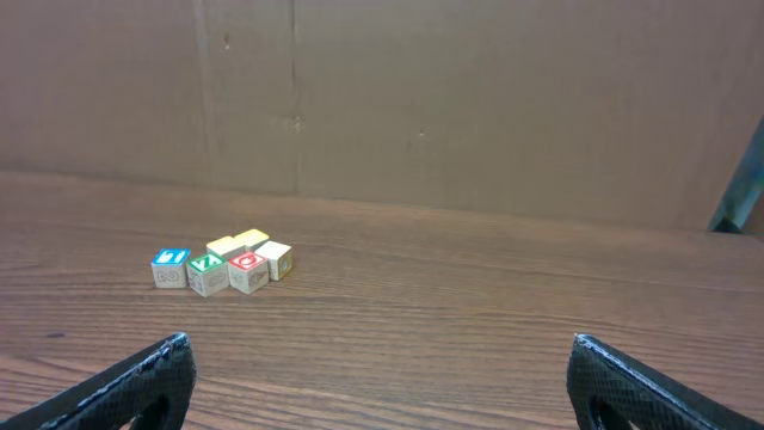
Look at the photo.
1. Tell me how wide the pale cube near (168,263) is. (Unit: metres) Reply in plain English.
Somewhere near 0.032 metres.
